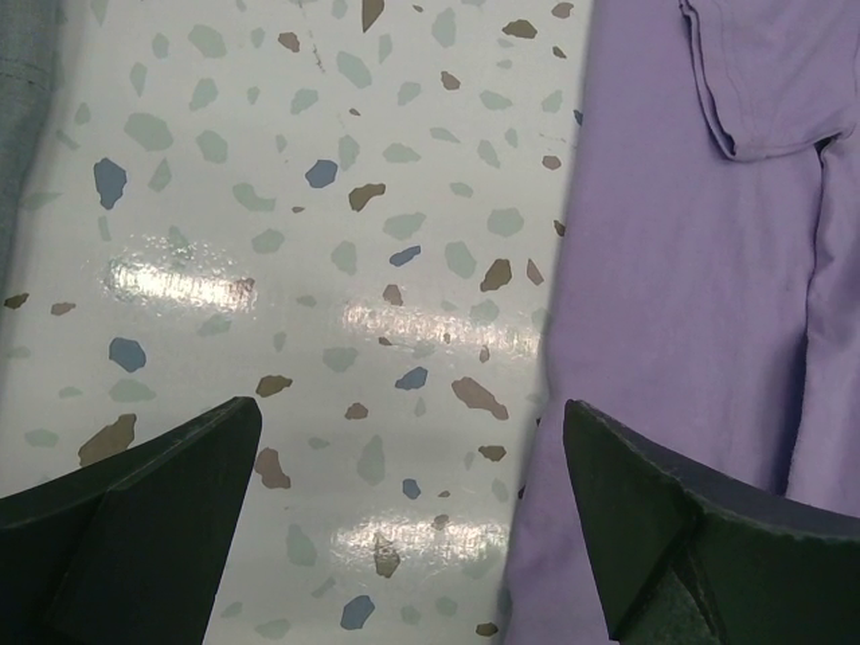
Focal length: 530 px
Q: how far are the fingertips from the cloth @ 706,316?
about 0.200 meters
